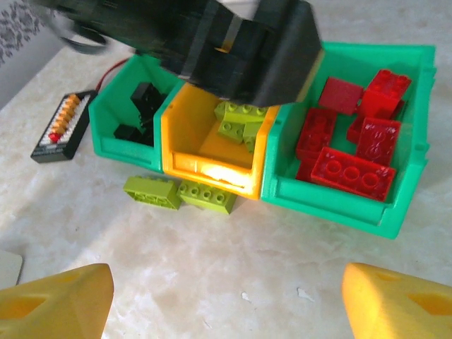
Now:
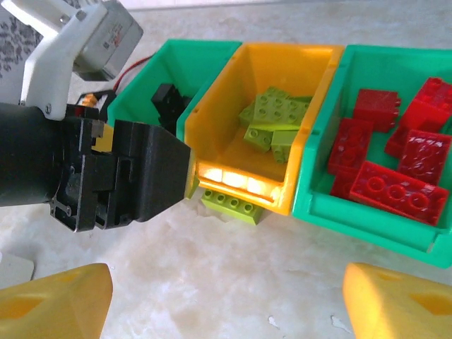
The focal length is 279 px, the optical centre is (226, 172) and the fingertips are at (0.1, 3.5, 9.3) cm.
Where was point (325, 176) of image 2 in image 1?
[294, 162]
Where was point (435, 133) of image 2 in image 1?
[387, 119]
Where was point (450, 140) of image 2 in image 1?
[399, 126]
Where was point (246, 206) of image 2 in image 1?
[218, 197]
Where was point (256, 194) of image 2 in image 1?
[229, 182]
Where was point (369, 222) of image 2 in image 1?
[327, 201]
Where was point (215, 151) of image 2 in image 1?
[192, 144]
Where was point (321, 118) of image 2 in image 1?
[283, 109]
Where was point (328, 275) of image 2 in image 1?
[295, 253]
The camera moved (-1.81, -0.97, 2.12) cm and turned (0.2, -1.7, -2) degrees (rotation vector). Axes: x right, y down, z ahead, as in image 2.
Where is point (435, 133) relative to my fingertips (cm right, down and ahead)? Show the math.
Match in image 1: (387, 119)
Lens distortion: small
Corrected for the turn = (387, 119) rotated by (-0.2, 1.7, 2) degrees = (400, 125)
Shift in x = 400 - 435 = -35 px
Pixels from centre = 400 - 226 = 174 px
Depth = (focal length × move right - pixels from centre × move ahead) / shift = (279 × (-1.81) - 174 × 2.12) / (-35) = (-504.99 - 368.88) / (-35) = -873.87 / (-35) = 25.0 cm
Right of the camera ≈ 19.0 cm
Down from the camera ≈ -3.6 cm
Offset = (right, down, depth) - fingertips = (19.0, -3.6, 25.0) - (0.1, 3.5, 9.3) = (18.9, -7.1, 15.7) cm
Between the fingers? no
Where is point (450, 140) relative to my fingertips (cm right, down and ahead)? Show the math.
Match in image 1: (399, 126)
Lens distortion: small
Corrected for the turn = (399, 126) rotated by (-0.2, 1.7, 2) degrees = (412, 132)
Shift in x = 412 - 450 = -38 px
Pixels from centre = 412 - 226 = 186 px
Depth = (focal length × move right - pixels from centre × move ahead) / shift = (279 × (-1.81) - 186 × 2.12) / (-38) = (-504.99 - 394.32) / (-38) = -899.31 / (-38) = 23.7 cm
Right of the camera ≈ 19.3 cm
Down from the camera ≈ -2.7 cm
Offset = (right, down, depth) - fingertips = (19.3, -2.7, 23.7) - (0.1, 3.5, 9.3) = (19.2, -6.2, 14.4) cm
Between the fingers? no
